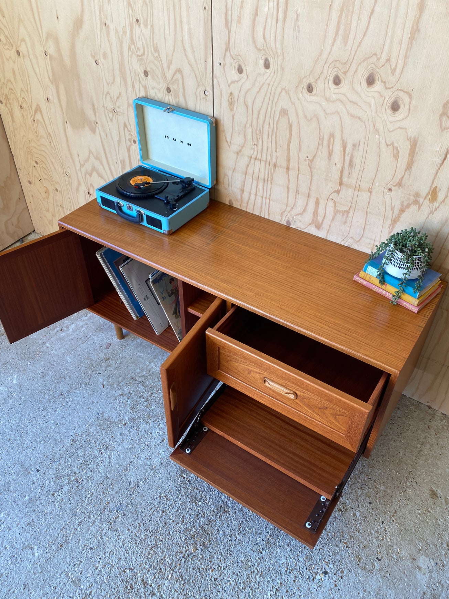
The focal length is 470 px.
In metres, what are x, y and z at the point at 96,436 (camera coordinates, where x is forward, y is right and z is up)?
(1.56, -0.42, -0.45)

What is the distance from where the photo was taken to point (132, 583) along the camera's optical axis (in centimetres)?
123

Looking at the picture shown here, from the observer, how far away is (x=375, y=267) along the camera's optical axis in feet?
4.10

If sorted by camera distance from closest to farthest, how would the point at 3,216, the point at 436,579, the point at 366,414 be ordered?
the point at 366,414 < the point at 436,579 < the point at 3,216

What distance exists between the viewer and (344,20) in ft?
3.59

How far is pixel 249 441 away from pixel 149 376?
1.90 ft

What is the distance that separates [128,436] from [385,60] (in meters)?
1.30

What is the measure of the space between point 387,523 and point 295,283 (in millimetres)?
737

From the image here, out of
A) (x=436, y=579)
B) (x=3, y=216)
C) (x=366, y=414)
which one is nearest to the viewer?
(x=366, y=414)

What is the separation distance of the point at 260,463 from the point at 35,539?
0.67m

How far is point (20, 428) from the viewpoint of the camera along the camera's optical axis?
1.57 metres

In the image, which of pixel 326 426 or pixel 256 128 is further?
pixel 256 128

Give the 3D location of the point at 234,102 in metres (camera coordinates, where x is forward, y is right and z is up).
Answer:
(1.37, 0.03, 0.56)

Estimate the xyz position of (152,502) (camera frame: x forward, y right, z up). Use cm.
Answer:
(139, -21, -60)

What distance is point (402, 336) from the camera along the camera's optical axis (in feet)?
3.76

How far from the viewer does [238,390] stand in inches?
56.5

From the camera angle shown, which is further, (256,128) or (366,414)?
(256,128)

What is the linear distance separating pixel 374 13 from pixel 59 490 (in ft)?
4.94

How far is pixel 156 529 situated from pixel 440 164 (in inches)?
48.2

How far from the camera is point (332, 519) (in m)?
1.36

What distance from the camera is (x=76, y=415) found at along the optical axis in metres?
1.61

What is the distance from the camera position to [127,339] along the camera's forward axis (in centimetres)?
188
